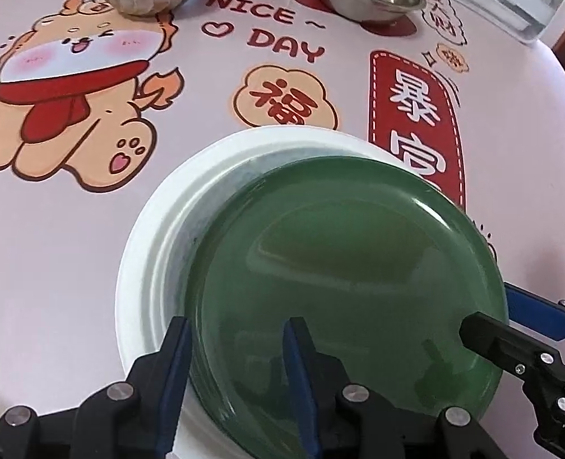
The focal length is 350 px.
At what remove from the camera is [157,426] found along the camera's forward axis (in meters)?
0.066

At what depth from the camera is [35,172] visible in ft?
0.622

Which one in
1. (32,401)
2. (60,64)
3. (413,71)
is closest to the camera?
(32,401)

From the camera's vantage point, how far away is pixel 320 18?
0.326 meters

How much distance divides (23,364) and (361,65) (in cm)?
36.1

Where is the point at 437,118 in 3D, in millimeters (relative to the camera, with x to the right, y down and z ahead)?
(151, -105, 296)

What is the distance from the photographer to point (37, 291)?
16.1cm

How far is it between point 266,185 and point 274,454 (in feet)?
0.372

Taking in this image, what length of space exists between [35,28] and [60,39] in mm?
53

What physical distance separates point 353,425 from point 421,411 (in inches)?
3.73

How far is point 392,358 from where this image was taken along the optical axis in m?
0.146

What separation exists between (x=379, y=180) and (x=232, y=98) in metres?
0.139

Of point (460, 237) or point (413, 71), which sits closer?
point (460, 237)

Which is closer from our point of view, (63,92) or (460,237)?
(460,237)

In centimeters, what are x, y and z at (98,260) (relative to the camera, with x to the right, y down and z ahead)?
(-10.6, 1.8, 17.8)

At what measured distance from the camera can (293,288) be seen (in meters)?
0.141

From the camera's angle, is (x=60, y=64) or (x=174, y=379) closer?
(x=174, y=379)

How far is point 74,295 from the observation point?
0.167 meters

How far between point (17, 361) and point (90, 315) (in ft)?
0.184

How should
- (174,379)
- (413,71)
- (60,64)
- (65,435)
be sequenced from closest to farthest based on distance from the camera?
(65,435), (174,379), (60,64), (413,71)

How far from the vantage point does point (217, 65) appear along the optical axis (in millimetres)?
261

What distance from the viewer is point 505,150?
309mm

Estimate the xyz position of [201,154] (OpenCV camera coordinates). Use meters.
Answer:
(-0.047, -0.045, 0.198)
